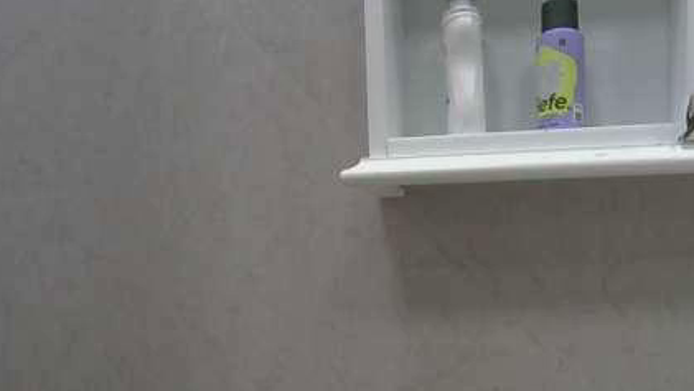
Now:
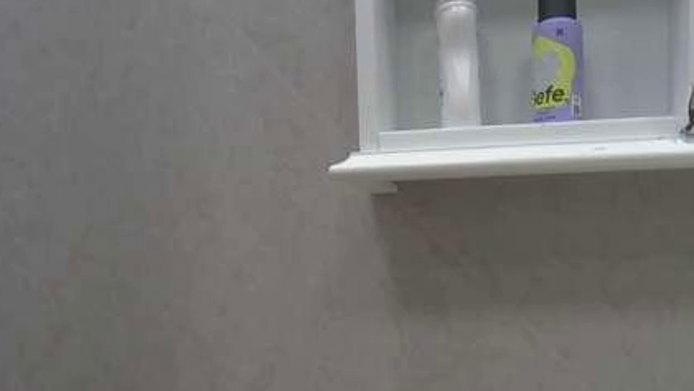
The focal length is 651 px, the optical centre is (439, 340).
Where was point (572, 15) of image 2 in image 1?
[574, 26]
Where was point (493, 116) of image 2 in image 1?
[498, 122]
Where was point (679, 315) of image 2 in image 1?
[678, 316]
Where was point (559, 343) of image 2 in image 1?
[562, 343]
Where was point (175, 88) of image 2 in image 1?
[188, 94]
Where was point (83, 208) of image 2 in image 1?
[97, 211]
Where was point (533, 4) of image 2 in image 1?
[536, 14]
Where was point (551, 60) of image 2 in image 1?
[554, 68]
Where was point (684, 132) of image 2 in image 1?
[683, 139]
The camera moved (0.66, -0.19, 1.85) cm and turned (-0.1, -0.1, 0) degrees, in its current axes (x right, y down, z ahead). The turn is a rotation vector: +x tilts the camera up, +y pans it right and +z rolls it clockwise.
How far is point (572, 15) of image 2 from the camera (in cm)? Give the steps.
In image 1: (574, 26)
Lens distortion: small
Corrected for the turn = (574, 26) rotated by (0.1, 0.1, 0) degrees = (575, 24)
Parallax in y = 24 - 15 = 9 px, too small to triangulate
Depth: about 53.8 cm
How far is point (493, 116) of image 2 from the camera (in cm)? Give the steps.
In image 1: (498, 122)
Lens distortion: small
Corrected for the turn = (498, 122) rotated by (0.1, 0.1, 0) degrees = (499, 121)
Parallax in x = 499 - 493 = 6 px, too small to triangulate
Depth: about 65.2 cm
